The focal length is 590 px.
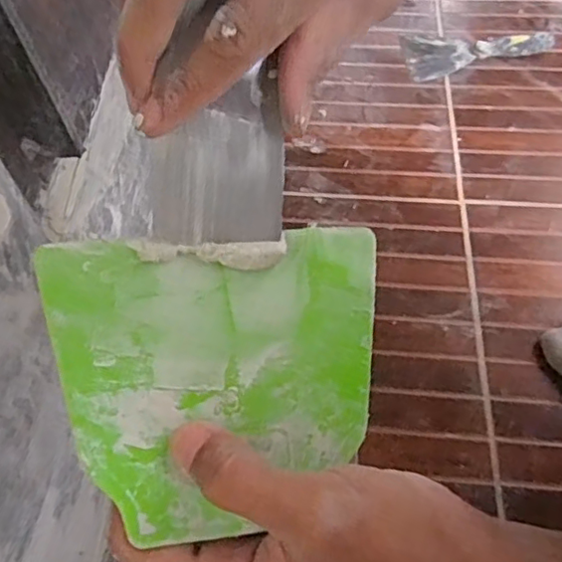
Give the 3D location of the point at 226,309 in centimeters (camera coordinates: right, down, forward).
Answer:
(-2.0, 1.0, 21.6)

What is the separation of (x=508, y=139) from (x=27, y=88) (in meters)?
0.628

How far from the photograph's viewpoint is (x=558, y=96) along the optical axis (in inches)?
31.87

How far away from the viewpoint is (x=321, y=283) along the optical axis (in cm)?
22.4

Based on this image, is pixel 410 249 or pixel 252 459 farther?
pixel 410 249

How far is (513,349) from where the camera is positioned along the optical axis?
0.627 metres

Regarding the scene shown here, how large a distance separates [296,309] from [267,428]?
43 mm

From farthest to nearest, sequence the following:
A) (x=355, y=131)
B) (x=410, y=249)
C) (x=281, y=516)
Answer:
(x=355, y=131), (x=410, y=249), (x=281, y=516)

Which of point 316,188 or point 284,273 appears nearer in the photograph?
point 284,273

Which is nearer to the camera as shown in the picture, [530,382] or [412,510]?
[412,510]

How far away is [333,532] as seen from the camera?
7.04 inches

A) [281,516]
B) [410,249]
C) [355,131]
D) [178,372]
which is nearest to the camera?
[281,516]

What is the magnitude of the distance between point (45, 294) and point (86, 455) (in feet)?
0.184

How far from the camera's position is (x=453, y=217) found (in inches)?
27.86

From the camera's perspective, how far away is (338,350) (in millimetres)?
222

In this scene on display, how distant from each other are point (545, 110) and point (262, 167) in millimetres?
712

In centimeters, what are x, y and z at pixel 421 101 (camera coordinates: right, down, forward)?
(19.2, -24.5, 80.6)

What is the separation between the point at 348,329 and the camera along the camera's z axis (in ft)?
0.735

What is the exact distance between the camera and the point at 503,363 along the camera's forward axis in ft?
2.031

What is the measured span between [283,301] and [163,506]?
0.081 meters

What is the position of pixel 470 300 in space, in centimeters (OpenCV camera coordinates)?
(20.4, 2.1, 65.1)

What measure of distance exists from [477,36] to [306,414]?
819mm

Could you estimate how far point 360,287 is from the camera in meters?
0.227
